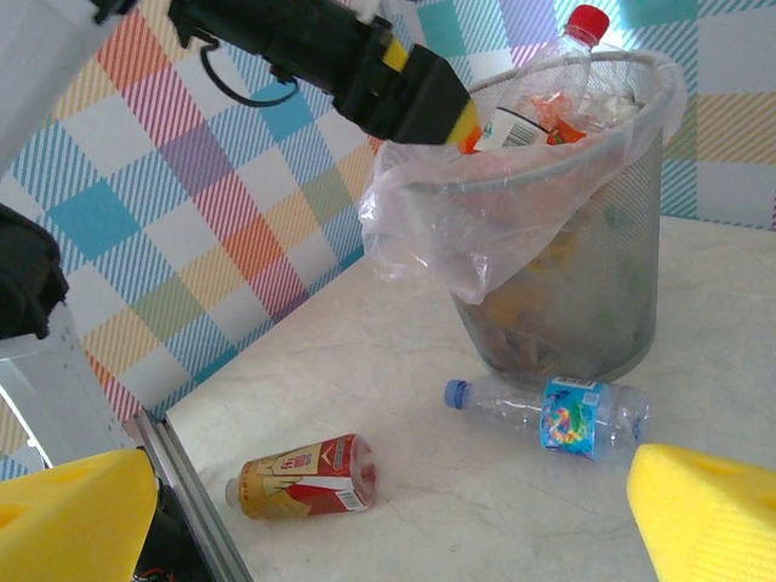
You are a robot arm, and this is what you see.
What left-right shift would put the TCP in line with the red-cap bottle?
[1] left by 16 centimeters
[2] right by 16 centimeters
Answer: [2]
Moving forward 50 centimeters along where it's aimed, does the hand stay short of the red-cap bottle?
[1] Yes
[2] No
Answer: [2]
